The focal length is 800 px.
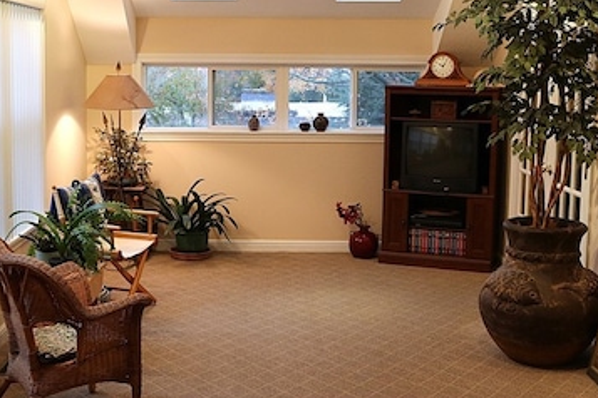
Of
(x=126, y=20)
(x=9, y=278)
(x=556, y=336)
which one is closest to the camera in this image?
(x=9, y=278)

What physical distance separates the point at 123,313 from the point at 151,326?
4.99 ft

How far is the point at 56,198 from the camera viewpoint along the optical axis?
16.0ft

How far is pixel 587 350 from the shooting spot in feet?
15.2

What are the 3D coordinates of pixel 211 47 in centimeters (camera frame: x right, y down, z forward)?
(-76, -132, 690)

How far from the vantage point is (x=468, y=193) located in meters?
6.53

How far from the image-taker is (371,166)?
707 centimetres

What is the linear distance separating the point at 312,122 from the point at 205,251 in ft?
4.90

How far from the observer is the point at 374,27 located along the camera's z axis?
6.89 m

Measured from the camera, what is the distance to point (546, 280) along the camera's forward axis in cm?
427

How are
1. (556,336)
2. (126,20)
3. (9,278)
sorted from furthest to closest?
(126,20) > (556,336) > (9,278)

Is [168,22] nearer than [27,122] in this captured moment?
No

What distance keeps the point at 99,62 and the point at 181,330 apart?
2.91m

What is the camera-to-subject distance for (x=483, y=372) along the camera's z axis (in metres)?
4.32

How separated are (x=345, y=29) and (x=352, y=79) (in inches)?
17.9

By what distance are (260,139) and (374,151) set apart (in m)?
1.00

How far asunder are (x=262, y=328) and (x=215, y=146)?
247 cm

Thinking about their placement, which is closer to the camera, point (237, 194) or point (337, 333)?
point (337, 333)

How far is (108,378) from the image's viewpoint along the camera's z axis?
3.46 m

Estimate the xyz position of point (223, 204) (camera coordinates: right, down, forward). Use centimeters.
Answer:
(-66, 5, 704)

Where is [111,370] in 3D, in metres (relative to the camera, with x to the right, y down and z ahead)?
(-0.81, 0.74, 3.46)

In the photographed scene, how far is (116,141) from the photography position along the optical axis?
659cm

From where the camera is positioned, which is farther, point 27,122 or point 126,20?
point 126,20
